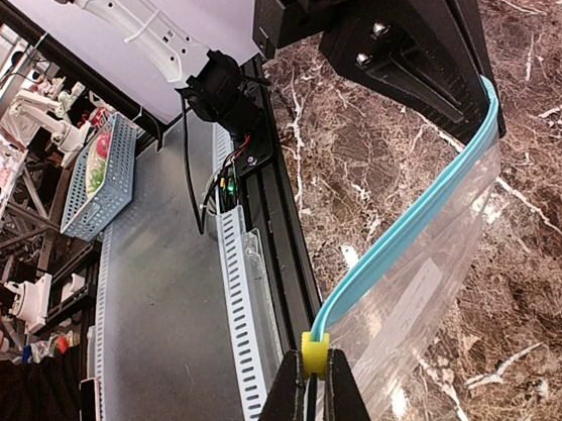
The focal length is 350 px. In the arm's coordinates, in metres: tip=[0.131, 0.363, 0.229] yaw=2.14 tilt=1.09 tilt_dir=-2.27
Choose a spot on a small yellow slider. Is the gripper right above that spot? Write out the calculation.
Small yellow slider: at (315, 353)
Spot straight below the gripper: (314, 365)
Gap right in the image ≈ 0.003 m
Gap up in the image ≈ 0.003 m
Image right, in the arm's axes = (cos(yaw), sin(yaw)) = (cos(2.14), sin(2.14)) = (-0.539, 0.842)
Image up, in the arm's axes = (-sin(yaw), cos(yaw)) = (-0.842, -0.539)
Move = gap right · image right + gap up · image up = 0.003 · (-0.539, 0.842) + 0.003 · (-0.842, -0.539) = (-0.004, 0.001) m
Target = tip + move = (0.131, 0.363) + (-0.004, 0.001) = (0.127, 0.364) m
Length of the move = √((-0.004)² + 0.001²) = 0.004 m
Lined up (within 0.02 m)? 0.004 < 0.02, so yes
